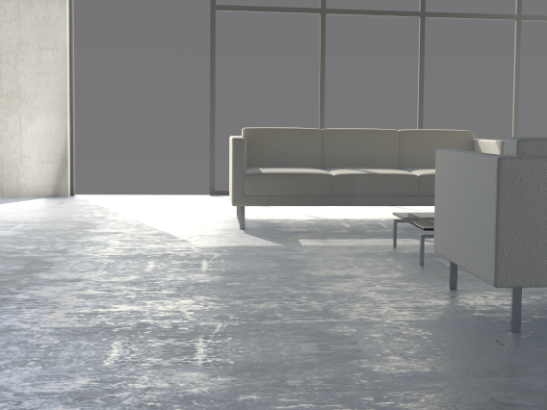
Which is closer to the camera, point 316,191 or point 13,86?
point 316,191

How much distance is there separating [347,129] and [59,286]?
3000 mm

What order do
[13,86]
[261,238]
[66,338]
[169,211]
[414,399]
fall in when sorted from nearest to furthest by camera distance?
[414,399] < [66,338] < [261,238] < [169,211] < [13,86]

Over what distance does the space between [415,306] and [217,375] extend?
1119 millimetres

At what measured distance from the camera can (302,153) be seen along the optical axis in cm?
612

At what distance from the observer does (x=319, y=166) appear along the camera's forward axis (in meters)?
6.15

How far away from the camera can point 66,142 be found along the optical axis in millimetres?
7759

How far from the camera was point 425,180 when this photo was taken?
560cm

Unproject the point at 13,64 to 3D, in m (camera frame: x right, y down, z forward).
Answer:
(-2.27, -1.24, 7.66)

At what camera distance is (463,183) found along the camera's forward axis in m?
3.15

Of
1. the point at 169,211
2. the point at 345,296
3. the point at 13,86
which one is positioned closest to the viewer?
the point at 345,296

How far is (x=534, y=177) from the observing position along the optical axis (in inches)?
109

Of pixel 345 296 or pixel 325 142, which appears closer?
pixel 345 296

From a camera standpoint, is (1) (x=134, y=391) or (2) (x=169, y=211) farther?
(2) (x=169, y=211)

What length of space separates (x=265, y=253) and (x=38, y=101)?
3.93 metres

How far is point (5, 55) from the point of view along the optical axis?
7.65 metres

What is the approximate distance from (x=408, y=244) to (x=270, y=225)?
1.19 meters

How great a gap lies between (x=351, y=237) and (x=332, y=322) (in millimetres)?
2245

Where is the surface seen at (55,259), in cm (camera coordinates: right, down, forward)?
(-108, 27, 435)

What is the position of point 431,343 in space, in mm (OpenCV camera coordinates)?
(506, 441, 2711)

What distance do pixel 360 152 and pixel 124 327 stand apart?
11.5 ft

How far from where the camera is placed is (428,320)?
3.03m

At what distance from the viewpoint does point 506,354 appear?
2.57 metres
